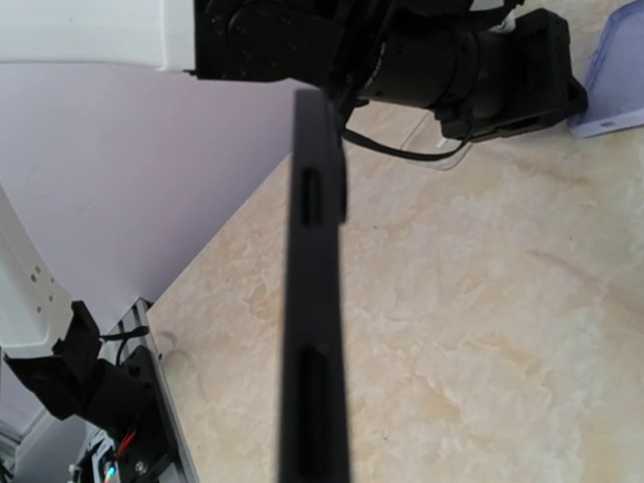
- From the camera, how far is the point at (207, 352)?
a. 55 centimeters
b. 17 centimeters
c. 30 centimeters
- a.
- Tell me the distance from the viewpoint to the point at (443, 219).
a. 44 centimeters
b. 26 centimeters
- a.
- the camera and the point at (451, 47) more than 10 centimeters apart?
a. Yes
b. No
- a.
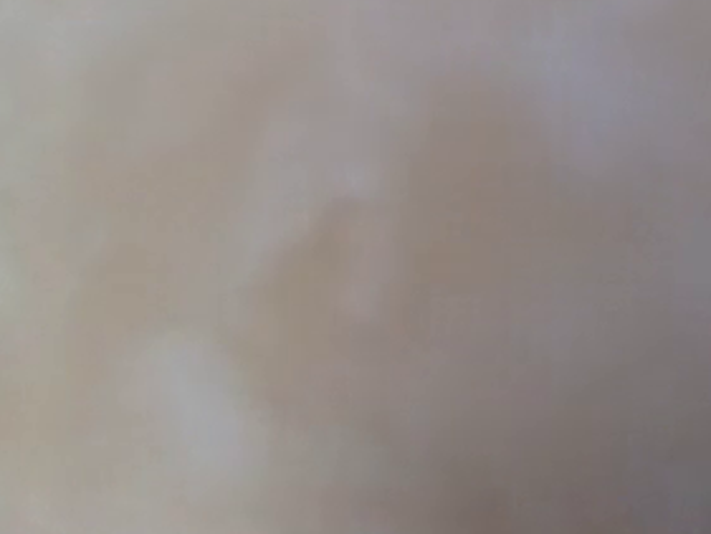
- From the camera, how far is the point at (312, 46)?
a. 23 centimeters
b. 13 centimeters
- b.
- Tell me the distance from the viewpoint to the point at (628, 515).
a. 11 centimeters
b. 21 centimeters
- a.
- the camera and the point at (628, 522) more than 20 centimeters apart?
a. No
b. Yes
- a.
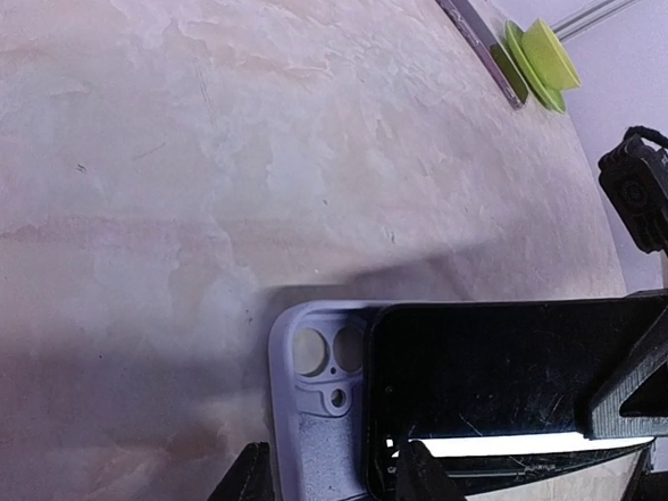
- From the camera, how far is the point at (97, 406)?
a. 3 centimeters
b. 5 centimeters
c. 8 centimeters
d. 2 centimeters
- c.
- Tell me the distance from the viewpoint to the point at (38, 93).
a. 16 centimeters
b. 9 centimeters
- b.
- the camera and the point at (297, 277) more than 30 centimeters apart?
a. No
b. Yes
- a.
